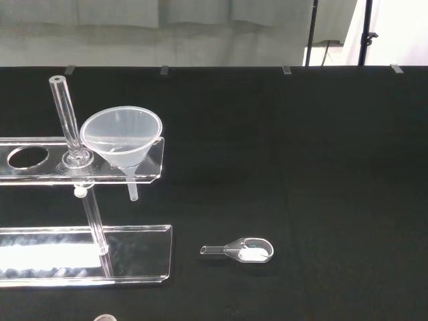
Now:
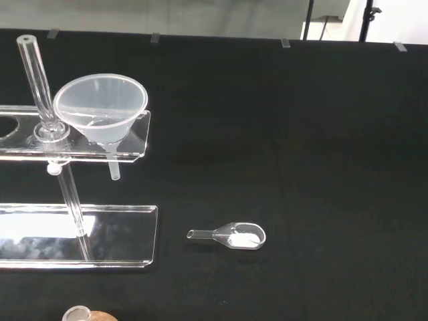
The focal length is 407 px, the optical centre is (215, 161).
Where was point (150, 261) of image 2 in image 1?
[167, 276]
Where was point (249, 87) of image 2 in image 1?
[253, 112]
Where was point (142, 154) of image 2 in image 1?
[158, 176]
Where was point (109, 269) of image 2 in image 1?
[129, 284]
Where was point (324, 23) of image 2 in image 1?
[325, 48]
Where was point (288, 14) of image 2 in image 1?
[290, 41]
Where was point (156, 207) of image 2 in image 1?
[170, 226]
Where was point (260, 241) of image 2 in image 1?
[268, 255]
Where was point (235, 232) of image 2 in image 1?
[245, 247]
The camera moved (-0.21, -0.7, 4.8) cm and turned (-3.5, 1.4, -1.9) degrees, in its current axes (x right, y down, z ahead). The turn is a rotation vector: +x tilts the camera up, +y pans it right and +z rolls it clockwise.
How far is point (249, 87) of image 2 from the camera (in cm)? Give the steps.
In image 1: (253, 112)
Lens distortion: small
Without the rotation = (253, 112) rotated by (3.5, -1.4, 1.9) degrees = (245, 88)
Shift in x = 245 - 249 = -4 px, too small to triangulate
Depth by eye: about 83.5 cm
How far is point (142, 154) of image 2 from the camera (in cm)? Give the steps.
In image 1: (158, 176)
Lens distortion: small
Without the rotation = (158, 176) rotated by (3.5, -1.4, 1.9) degrees = (148, 149)
Shift in x = 148 - 142 = 6 px, too small to triangulate
Depth by eye: about 41.0 cm
